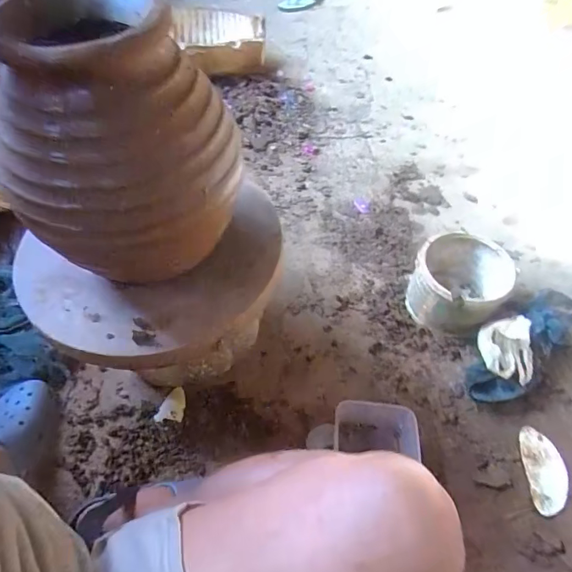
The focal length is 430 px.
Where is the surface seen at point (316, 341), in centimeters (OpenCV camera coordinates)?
(6.2, 11.3, 86.0)

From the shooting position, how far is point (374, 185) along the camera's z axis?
1147mm

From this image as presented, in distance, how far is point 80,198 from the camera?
0.425 meters

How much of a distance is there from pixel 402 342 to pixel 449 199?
1.495 ft

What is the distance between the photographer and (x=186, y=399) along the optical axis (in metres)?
0.783

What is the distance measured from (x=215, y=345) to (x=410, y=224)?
0.670 metres

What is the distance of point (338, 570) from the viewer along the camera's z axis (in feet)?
0.914

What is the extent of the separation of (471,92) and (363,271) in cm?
80.7

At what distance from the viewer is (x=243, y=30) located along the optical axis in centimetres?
132.7

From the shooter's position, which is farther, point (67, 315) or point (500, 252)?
point (500, 252)

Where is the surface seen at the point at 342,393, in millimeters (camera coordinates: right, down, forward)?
(108, 204, 807)

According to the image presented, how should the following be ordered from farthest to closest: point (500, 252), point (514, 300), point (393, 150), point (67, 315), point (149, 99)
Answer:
point (393, 150) → point (500, 252) → point (514, 300) → point (67, 315) → point (149, 99)

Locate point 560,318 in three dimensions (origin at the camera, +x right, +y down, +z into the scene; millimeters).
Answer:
(505, 60, 784)

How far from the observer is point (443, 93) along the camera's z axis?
4.196 ft

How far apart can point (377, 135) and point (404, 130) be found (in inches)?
3.63

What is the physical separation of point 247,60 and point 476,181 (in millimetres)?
806

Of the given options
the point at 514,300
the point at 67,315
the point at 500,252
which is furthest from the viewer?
the point at 500,252

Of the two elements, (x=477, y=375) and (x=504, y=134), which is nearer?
(x=477, y=375)

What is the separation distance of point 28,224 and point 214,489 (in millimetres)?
342

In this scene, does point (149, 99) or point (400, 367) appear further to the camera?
point (400, 367)

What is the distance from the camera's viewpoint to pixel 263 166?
116.5cm

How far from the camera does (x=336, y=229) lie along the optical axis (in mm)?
1022

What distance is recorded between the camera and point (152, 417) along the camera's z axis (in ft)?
2.504
